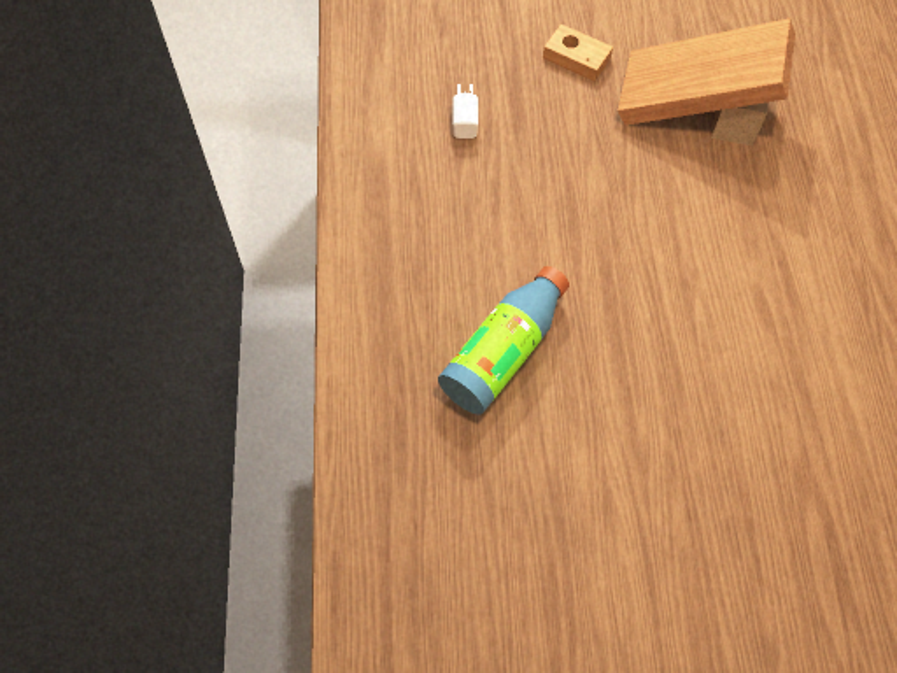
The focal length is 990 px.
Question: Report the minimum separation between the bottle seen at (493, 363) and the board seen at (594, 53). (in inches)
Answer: approximately 10.1 in

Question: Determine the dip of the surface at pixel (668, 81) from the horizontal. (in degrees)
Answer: approximately 30°

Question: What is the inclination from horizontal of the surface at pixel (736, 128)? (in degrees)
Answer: approximately 90°

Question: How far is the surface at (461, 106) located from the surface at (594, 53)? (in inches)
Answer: approximately 6.4 in

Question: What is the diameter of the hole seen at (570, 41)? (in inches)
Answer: approximately 0.7 in

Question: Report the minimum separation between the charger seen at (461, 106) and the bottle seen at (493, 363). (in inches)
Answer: approximately 7.1 in

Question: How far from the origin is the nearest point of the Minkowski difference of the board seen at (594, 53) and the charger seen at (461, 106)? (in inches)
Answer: approximately 3.7 in

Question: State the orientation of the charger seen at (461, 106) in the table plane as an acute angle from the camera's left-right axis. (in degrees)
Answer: approximately 90°

